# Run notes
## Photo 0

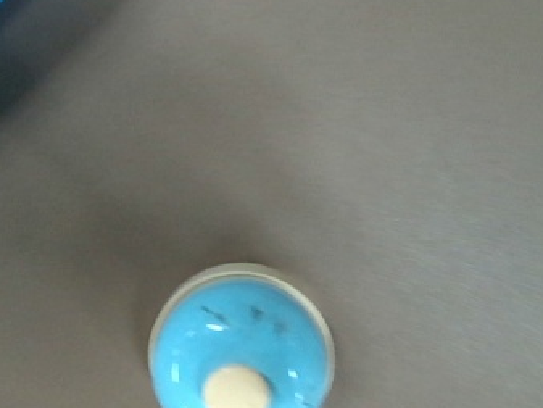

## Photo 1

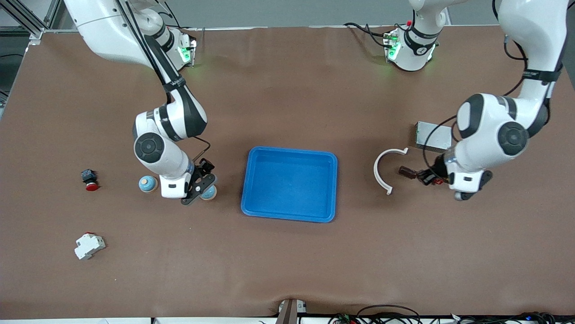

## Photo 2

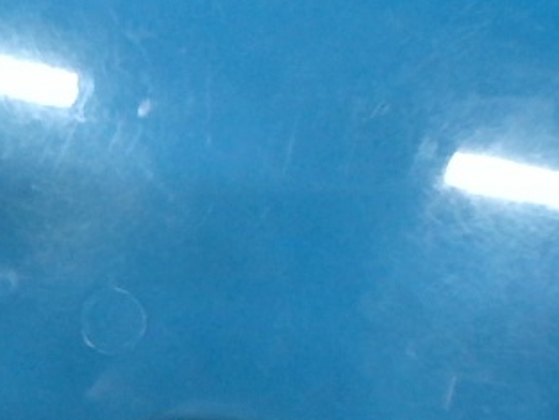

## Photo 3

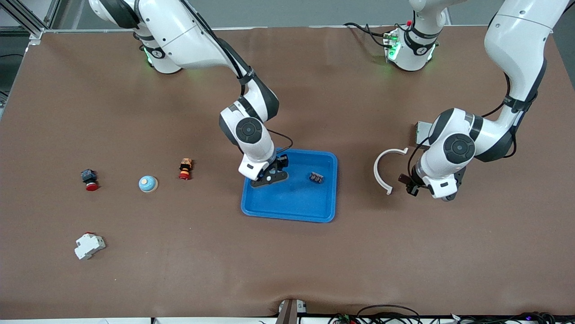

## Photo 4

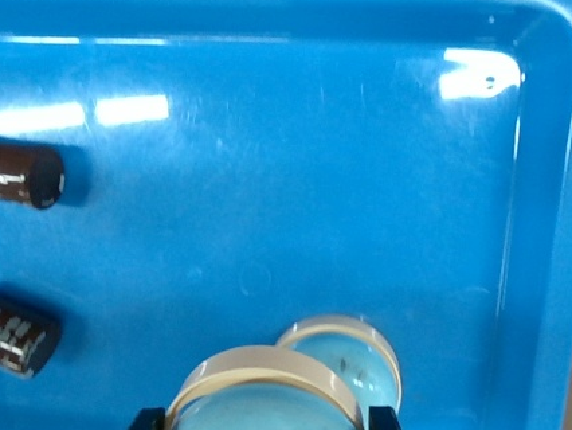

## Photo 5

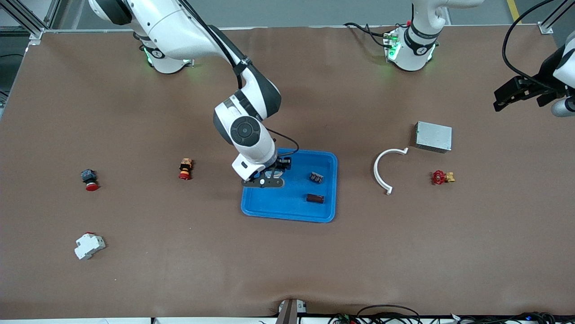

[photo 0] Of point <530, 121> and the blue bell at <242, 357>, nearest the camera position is the blue bell at <242, 357>.
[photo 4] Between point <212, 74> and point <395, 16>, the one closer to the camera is point <395, 16>.
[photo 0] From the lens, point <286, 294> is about 0.21 m away.
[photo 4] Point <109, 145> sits 0.25 m from the camera.
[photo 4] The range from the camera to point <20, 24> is 0.24 m.
